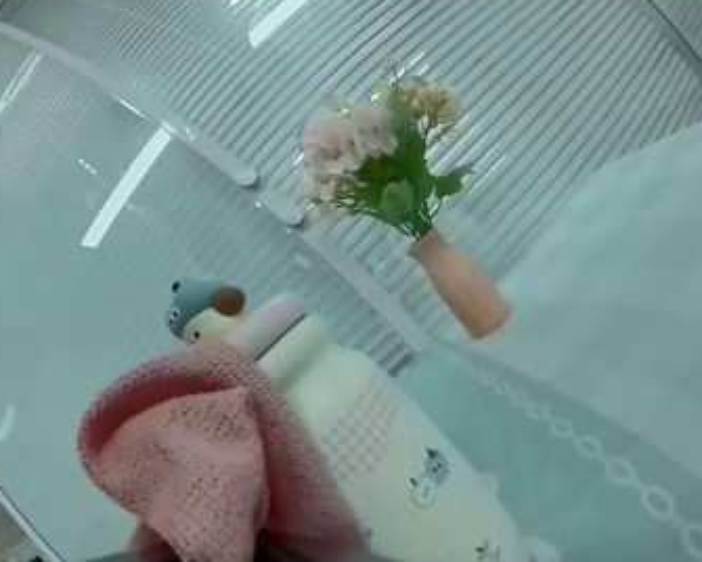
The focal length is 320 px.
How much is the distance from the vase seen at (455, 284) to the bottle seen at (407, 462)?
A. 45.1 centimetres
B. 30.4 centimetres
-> B
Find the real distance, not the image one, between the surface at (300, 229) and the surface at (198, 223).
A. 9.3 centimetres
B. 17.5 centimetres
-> B
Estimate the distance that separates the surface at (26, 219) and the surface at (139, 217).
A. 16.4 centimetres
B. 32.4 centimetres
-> B
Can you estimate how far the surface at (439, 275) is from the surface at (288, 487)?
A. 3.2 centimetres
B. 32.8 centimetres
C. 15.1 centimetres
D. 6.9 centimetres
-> B
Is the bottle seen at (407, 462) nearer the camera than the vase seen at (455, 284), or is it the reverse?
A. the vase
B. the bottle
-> B
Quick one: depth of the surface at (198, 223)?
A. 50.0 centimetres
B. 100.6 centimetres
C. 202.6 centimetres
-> A
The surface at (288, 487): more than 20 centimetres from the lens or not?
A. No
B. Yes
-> A
